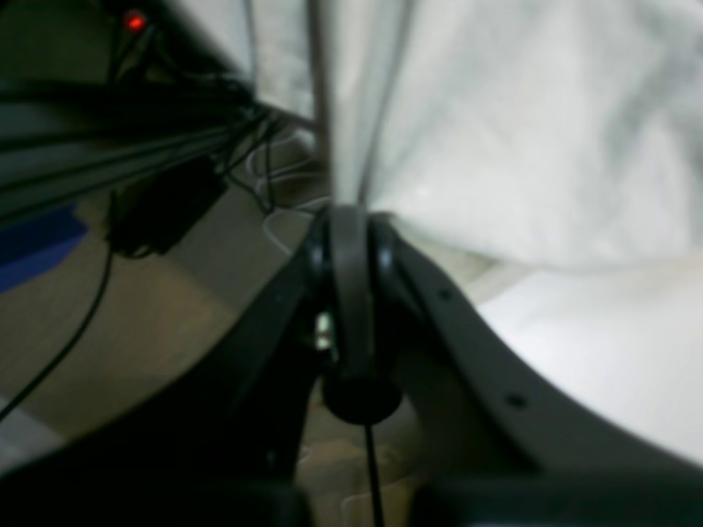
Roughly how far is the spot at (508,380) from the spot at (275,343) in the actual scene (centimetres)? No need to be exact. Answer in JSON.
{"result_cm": 4}

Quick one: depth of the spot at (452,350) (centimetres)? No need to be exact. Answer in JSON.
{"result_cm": 7}

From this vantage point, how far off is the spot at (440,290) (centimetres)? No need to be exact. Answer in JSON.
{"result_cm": 8}

